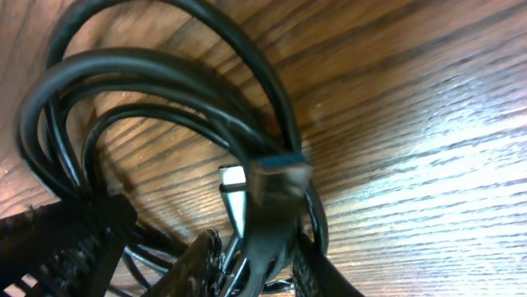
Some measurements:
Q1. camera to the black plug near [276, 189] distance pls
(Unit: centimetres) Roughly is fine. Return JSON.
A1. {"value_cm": 7}

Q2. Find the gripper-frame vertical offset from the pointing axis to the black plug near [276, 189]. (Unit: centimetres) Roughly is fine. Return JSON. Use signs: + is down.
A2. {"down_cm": -3}

